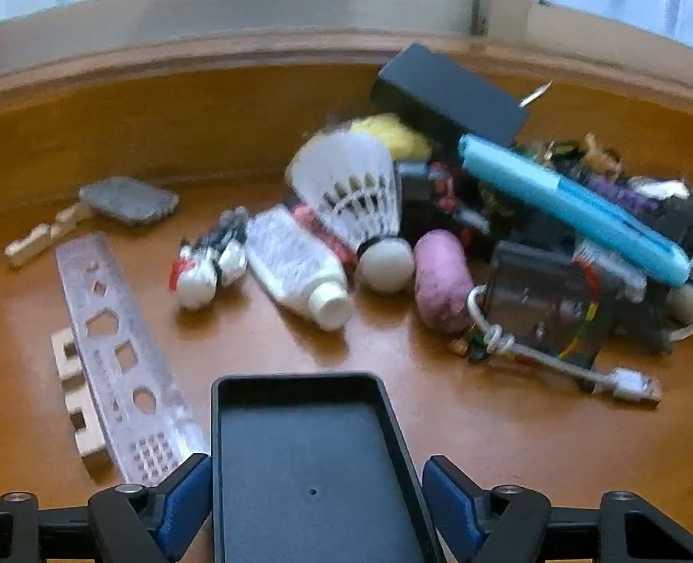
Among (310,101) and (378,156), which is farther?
(310,101)

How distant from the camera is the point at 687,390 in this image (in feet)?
0.718

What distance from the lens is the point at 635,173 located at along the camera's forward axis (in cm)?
43.9

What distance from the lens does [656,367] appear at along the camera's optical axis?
0.231 meters

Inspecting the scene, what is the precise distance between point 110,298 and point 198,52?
0.661ft

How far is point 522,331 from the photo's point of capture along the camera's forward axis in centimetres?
22.3

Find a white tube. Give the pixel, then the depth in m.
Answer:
(301,268), 0.257 m

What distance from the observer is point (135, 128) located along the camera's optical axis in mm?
339

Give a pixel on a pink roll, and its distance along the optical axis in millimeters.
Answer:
(440,281), 235 millimeters

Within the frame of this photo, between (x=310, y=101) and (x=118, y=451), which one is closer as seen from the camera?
(x=118, y=451)

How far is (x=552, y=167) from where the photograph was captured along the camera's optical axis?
12.40 inches

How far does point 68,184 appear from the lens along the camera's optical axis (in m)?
0.344

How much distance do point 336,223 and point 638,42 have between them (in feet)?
1.527

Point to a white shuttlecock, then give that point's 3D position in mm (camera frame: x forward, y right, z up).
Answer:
(359, 195), at (276, 7, 47)

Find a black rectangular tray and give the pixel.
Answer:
[318,477]

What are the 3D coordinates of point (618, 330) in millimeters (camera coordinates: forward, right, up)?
(242, 143, -22)

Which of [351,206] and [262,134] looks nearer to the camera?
[351,206]

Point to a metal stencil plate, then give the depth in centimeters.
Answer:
(120, 346), 22.3 centimeters

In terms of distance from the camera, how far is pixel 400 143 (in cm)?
30.4

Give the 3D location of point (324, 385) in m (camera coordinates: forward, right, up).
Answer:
(0.166, -0.007, -0.034)

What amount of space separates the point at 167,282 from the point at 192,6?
11.98 inches

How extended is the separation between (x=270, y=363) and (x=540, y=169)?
0.185 meters
